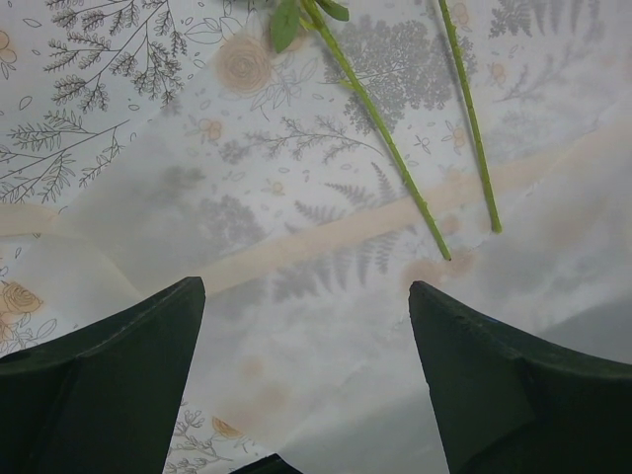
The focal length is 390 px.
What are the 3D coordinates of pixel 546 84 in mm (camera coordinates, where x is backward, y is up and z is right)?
(-338, 138, 211)

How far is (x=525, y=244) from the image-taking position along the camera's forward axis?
0.38 metres

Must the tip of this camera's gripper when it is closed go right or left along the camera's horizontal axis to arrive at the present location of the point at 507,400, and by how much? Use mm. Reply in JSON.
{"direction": "right", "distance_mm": 41}

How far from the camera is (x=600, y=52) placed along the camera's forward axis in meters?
0.34

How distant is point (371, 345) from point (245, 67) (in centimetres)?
26.3

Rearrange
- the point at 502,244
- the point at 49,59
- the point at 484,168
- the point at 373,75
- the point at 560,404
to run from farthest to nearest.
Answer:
1. the point at 502,244
2. the point at 484,168
3. the point at 373,75
4. the point at 49,59
5. the point at 560,404

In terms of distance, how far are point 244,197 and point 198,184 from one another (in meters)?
0.04

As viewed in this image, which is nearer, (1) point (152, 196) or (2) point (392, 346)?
(1) point (152, 196)

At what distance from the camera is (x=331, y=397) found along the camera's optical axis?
371 mm

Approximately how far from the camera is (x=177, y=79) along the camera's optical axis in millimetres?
276

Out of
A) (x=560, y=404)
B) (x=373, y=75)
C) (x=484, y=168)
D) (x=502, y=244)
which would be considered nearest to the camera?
(x=560, y=404)

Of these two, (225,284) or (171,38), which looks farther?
(225,284)

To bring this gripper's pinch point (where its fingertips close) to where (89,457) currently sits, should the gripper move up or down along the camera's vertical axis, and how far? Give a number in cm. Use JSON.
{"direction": "down", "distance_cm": 2.5}

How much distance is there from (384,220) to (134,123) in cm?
21.1

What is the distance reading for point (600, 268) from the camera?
404 millimetres

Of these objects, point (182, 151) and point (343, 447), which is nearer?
point (182, 151)

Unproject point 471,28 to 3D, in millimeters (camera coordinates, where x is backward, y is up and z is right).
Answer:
(-312, 173, 133)

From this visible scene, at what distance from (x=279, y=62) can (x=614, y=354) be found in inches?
19.02

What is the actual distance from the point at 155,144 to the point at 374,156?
0.17m

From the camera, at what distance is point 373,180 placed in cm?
32.6

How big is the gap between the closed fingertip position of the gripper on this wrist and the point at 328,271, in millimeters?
189

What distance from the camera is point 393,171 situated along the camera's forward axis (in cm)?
32.8

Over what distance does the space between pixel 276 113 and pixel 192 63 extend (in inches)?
2.69

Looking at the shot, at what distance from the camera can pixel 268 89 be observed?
0.953ft

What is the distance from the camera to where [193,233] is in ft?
1.00

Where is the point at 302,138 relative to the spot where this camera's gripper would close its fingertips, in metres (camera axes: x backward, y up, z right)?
(-0.156, 0.098, -0.003)

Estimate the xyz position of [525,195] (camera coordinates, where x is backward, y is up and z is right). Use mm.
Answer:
(-361, 43, 205)
